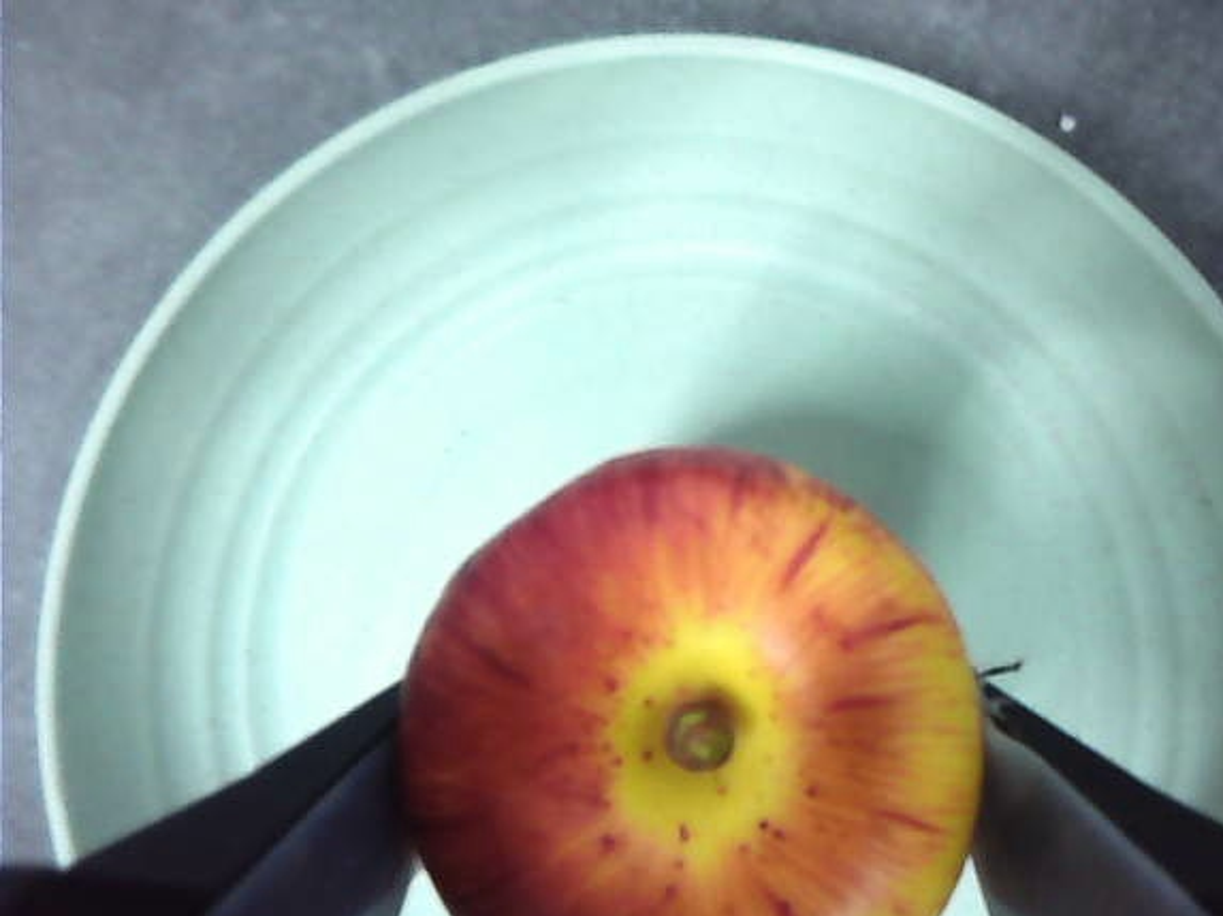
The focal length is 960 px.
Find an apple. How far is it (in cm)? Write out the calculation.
Pixel: (690, 720)
Opposite edges: (401, 754), (980, 708)
Span in the image = √((980 - 401)² + (754 - 708)²) = 581 px
Real span ≈ 6.2 cm
Depth = focal length · real span / span in the image = 960 · 6.2 / 581 = 10.2 cm
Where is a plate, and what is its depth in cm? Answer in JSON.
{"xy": [581, 255], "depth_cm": 16.7}
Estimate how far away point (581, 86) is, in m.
0.150
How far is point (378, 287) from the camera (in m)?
0.162
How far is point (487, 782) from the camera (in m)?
0.097
